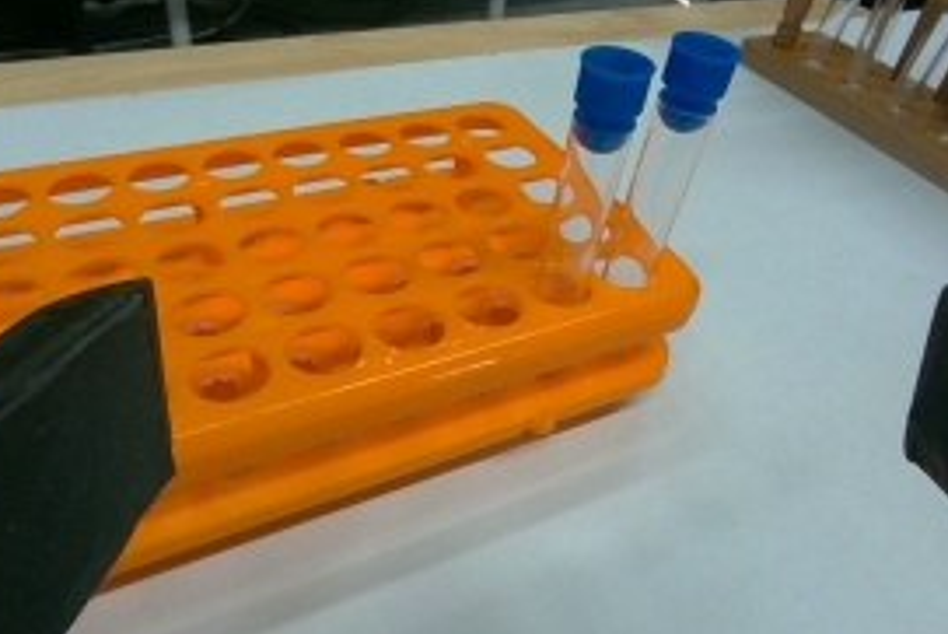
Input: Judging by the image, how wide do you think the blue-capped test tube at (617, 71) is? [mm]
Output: 13 millimetres
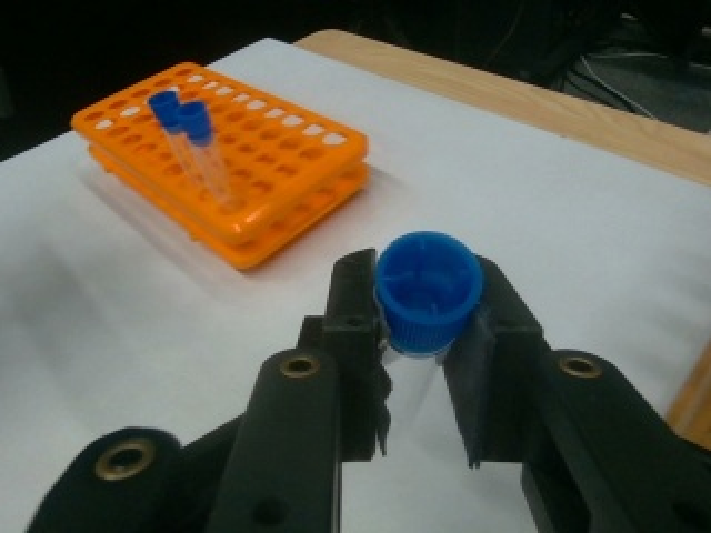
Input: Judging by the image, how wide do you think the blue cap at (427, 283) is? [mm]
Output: 18 millimetres
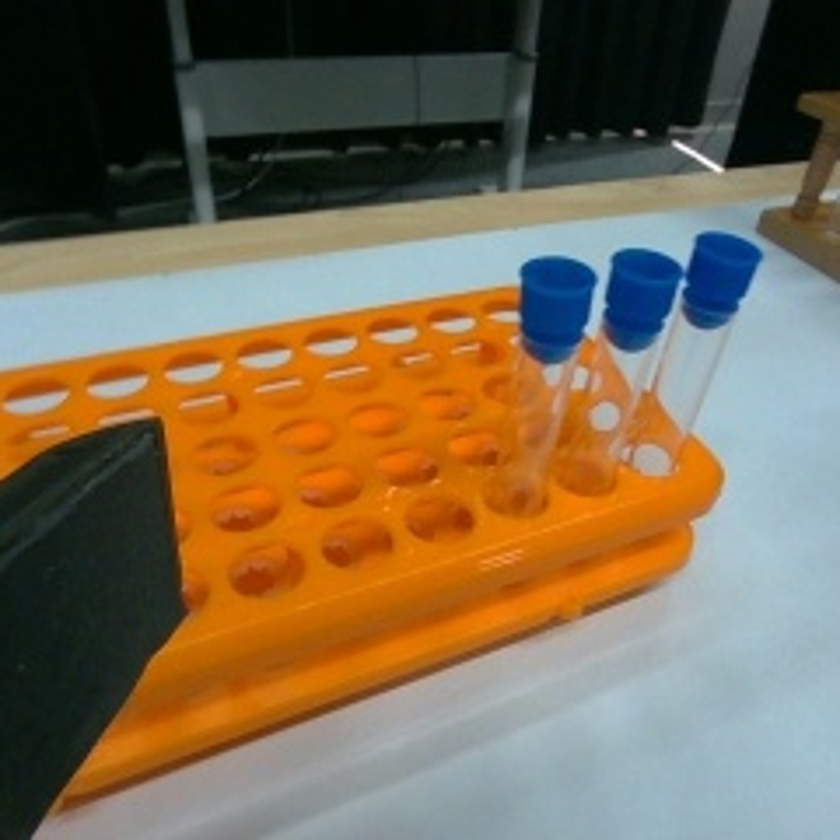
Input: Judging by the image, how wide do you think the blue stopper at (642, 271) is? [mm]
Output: 14 millimetres
